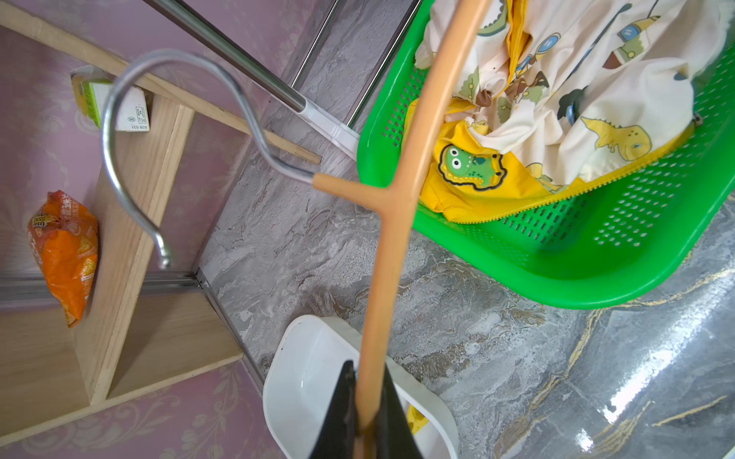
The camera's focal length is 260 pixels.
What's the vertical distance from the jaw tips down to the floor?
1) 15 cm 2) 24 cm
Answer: 2
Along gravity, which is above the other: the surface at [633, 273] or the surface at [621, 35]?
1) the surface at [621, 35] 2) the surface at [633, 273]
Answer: 2
